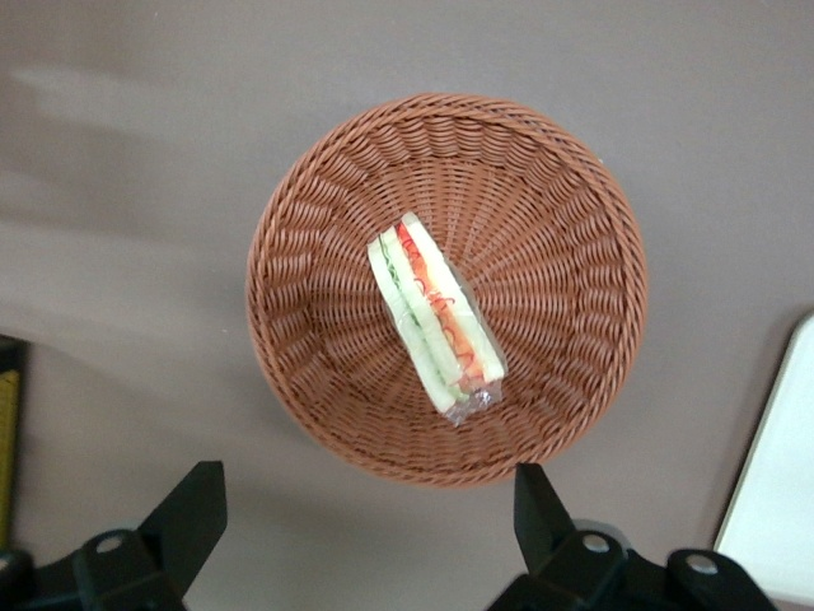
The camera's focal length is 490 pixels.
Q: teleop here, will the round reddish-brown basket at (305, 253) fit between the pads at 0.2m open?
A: No
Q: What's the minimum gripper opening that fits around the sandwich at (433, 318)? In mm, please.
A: 53mm
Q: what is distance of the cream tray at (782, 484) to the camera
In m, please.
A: 0.436m
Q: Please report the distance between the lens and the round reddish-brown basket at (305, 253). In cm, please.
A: 39.4cm
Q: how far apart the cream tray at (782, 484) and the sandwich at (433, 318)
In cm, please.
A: 37.1cm
